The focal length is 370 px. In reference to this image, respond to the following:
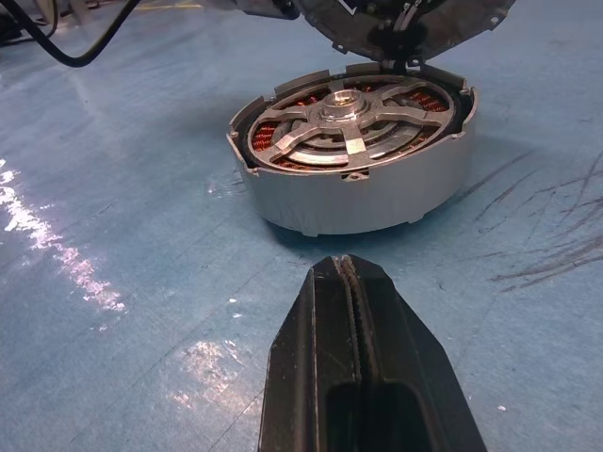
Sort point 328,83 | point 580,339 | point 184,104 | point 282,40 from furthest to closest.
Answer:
point 282,40 → point 184,104 → point 328,83 → point 580,339

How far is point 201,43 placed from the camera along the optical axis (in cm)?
43.0

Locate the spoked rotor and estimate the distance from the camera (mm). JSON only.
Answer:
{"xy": [350, 115], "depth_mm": 131}

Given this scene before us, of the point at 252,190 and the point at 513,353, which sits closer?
the point at 513,353

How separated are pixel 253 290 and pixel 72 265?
9.0 centimetres

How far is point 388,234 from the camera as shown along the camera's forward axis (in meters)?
0.14

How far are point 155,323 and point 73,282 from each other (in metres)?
0.05

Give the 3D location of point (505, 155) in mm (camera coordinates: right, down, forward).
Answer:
(91, -30, 159)

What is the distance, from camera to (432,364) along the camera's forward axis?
0.206ft

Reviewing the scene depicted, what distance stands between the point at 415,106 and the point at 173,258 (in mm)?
112

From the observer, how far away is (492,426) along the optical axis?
8.6 centimetres

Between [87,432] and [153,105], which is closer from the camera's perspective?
[87,432]

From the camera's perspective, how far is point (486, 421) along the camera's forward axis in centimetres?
8.7

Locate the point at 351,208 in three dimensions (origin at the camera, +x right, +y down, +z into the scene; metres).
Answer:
(0.018, -0.006, 0.123)

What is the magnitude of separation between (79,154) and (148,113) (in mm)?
61

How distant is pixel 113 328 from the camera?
0.13 meters

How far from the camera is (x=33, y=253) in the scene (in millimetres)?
174

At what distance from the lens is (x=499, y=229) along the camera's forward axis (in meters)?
0.13
